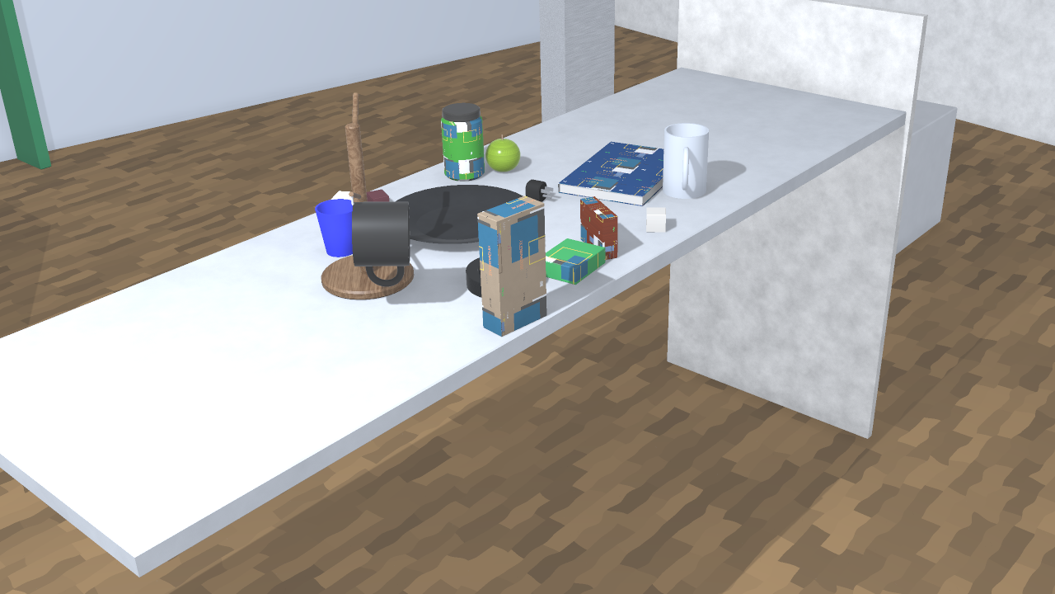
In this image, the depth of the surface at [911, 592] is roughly 2.25 m.
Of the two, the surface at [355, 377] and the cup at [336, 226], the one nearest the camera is the surface at [355, 377].
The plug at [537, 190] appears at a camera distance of 1.95 m.
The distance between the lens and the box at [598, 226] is 1.74 m.
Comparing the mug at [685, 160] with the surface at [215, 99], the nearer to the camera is the mug at [685, 160].
